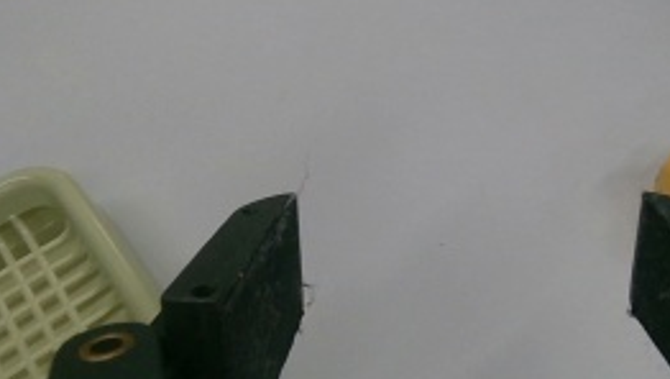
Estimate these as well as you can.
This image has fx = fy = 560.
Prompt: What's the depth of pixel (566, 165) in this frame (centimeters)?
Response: 23.1 centimeters

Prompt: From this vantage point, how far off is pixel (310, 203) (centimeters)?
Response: 23.7 centimeters

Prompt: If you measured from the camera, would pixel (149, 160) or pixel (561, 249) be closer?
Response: pixel (561, 249)

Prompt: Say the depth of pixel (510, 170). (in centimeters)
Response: 23.3 centimeters

